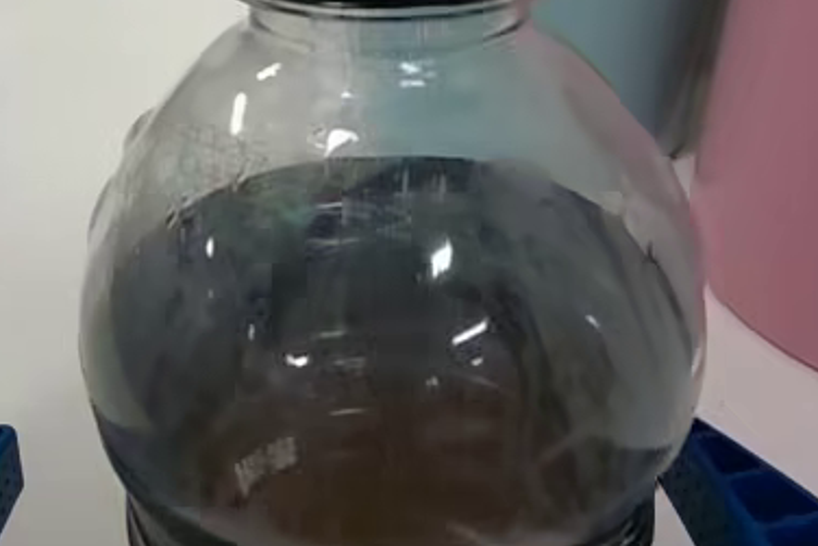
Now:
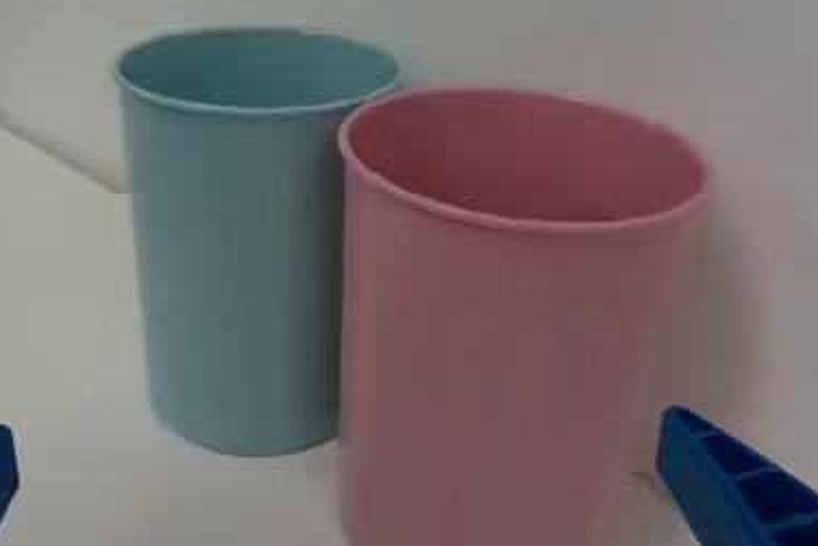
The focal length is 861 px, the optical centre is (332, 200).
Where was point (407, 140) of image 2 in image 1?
out of view
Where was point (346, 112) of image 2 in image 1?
out of view
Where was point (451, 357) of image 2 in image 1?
out of view
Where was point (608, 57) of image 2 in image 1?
out of view
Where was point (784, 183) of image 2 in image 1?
out of view
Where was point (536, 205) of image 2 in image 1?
out of view
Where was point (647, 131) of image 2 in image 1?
out of view
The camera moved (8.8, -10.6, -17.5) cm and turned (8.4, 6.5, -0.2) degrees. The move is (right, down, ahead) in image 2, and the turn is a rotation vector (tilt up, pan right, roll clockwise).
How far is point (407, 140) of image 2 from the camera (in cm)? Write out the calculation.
In image 1: out of view, so can't triangulate
Estimated depth ≈ 44.5 cm
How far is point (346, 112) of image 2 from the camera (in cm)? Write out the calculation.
In image 1: out of view, so can't triangulate
Estimated depth ≈ 42.2 cm
